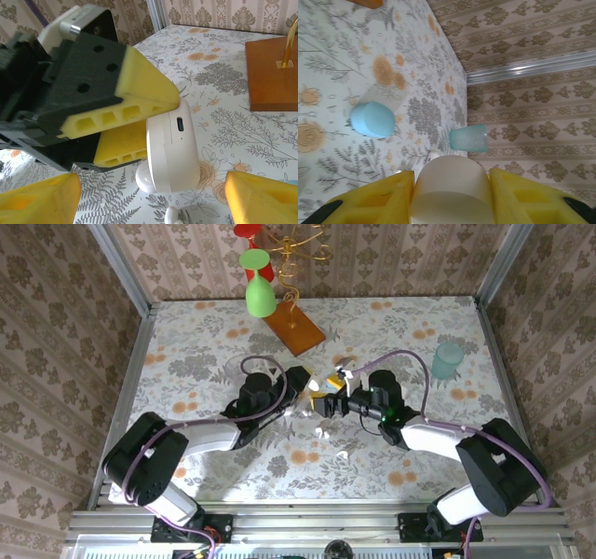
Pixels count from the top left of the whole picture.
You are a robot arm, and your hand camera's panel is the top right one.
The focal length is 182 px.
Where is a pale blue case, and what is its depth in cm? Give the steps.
Location: (372, 119)
Edge pixels: (350, 119), (394, 119)
Apparent size = 394 - 350 = 44 px
True size: about 5.6 cm
Distance from the camera = focal length * true size / apparent size = 182 * 5.6 / 44 = 23.2 cm
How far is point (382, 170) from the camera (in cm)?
25.3
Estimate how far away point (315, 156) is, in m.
0.171
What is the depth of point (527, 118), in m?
0.694
